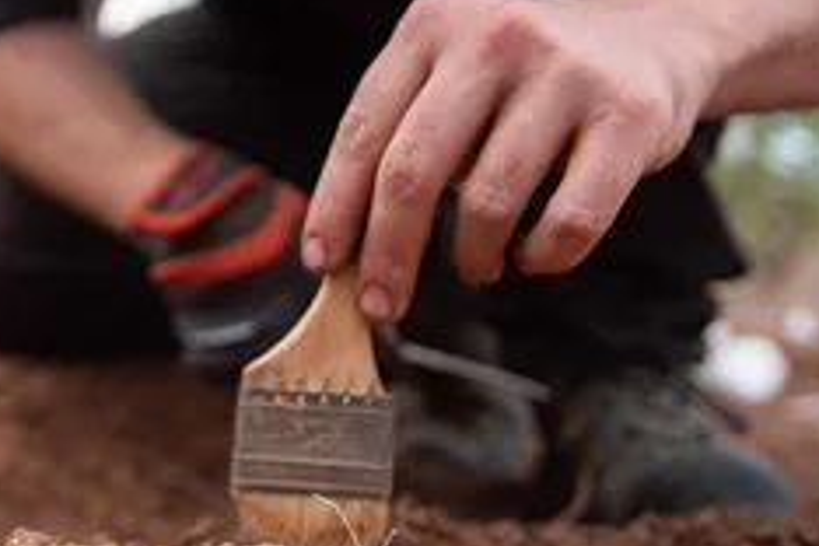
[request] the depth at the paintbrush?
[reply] 78.1 cm
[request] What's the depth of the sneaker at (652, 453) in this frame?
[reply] 102.7 cm
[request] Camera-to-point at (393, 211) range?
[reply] 75.7 cm
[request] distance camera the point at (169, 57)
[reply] 128.1 cm
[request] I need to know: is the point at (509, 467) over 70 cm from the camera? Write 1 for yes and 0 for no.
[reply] 1
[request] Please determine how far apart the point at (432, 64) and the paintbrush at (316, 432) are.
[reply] 15.6 cm
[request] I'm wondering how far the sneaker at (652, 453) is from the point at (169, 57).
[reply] 44.5 cm
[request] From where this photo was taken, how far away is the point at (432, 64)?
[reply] 76.1 cm
